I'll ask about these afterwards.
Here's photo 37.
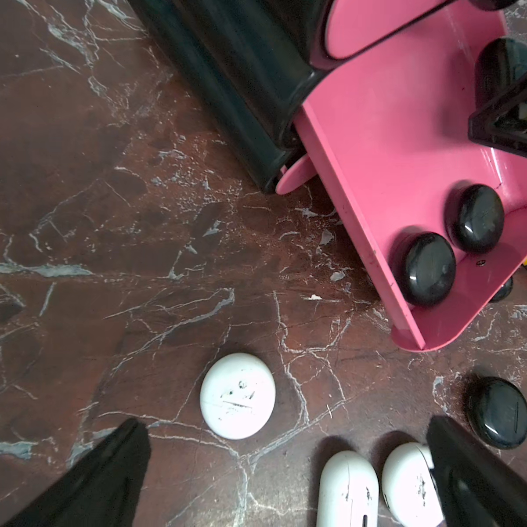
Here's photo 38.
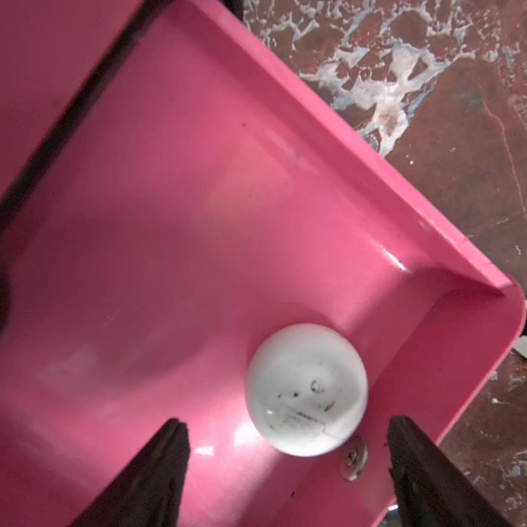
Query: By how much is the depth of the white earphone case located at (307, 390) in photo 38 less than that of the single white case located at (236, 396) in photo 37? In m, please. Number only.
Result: 0.078
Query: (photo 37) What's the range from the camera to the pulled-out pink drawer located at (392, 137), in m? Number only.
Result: 0.207
